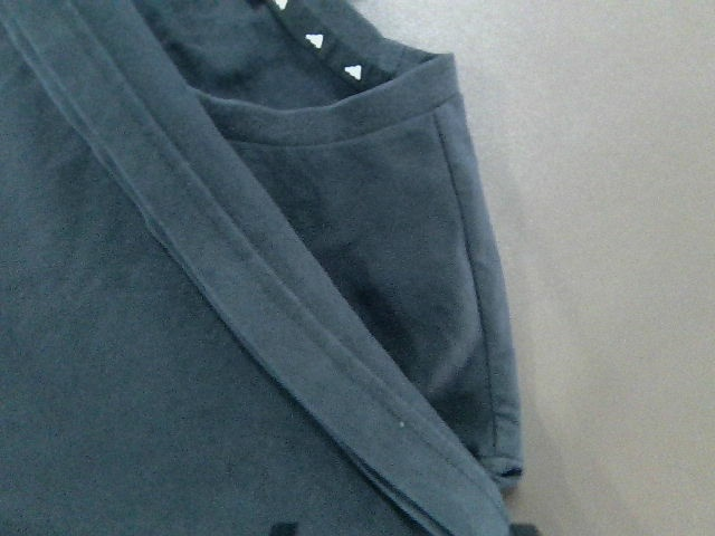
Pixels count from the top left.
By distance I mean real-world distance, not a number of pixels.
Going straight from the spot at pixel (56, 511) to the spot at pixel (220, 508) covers five centimetres.
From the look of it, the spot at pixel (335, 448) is seventeen centimetres from the camera.
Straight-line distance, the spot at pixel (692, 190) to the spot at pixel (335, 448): sixteen centimetres.
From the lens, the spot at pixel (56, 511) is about sixteen centimetres away.
